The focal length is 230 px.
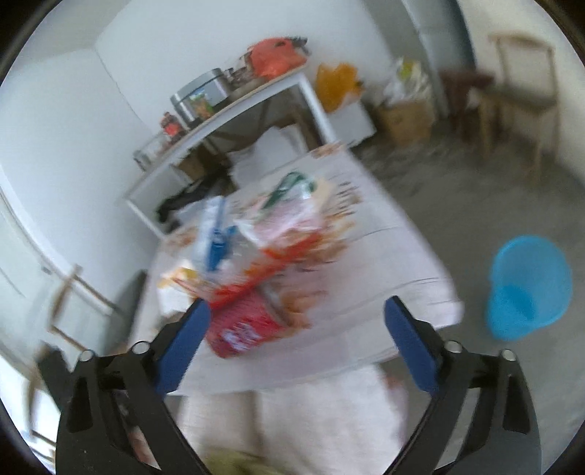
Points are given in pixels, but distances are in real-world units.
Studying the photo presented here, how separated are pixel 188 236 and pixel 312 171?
0.443 meters

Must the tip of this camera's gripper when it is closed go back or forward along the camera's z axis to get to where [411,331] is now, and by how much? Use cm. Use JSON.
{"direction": "back", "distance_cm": 5.0}

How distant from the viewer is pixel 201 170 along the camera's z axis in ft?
5.138

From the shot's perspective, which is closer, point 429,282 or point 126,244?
point 429,282

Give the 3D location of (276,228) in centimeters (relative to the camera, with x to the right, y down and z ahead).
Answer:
(-3.2, -1.7, 32.0)

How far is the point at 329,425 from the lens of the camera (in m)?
0.182

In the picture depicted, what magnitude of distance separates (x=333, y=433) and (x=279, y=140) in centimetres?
142.7

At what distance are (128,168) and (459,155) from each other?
2.455m

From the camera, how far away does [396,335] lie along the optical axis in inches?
3.63

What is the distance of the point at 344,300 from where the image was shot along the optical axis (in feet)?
0.811

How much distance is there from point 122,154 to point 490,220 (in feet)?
8.351

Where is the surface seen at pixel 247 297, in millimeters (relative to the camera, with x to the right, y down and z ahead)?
(-56, 63, 237)

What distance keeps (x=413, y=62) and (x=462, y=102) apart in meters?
0.550

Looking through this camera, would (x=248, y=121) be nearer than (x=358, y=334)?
No

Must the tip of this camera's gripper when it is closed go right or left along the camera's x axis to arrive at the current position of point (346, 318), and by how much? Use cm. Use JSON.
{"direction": "right", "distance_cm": 5.0}

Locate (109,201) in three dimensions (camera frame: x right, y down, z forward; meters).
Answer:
(-1.446, -0.301, 1.252)

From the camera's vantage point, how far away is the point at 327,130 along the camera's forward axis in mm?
786

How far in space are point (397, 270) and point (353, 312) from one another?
0.234ft

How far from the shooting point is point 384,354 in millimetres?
185

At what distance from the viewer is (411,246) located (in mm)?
276

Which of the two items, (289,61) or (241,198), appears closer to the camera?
(241,198)

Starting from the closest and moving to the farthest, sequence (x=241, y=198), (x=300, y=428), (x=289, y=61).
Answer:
(x=300, y=428), (x=241, y=198), (x=289, y=61)

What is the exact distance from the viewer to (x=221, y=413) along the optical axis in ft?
0.808

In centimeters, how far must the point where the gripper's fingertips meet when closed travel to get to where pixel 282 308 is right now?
16.4

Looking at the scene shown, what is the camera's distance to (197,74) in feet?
4.691

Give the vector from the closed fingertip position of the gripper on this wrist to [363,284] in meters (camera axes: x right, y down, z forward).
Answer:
(0.073, 0.014, 0.120)

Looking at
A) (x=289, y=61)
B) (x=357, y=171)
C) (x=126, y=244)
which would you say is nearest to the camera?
(x=357, y=171)
